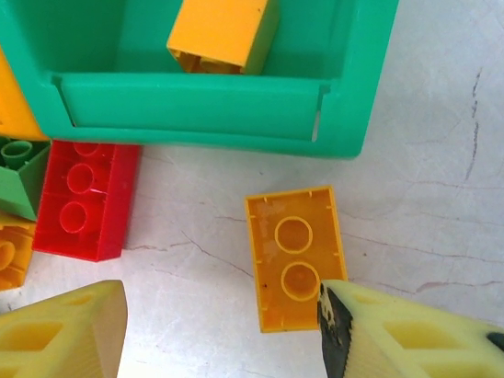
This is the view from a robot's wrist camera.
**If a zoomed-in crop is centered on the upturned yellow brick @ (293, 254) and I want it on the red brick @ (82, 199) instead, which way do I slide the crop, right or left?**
left

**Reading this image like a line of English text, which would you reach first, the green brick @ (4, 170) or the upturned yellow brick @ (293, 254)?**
the green brick

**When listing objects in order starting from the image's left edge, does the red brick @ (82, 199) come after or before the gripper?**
before

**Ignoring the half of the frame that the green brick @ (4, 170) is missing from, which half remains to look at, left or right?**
left

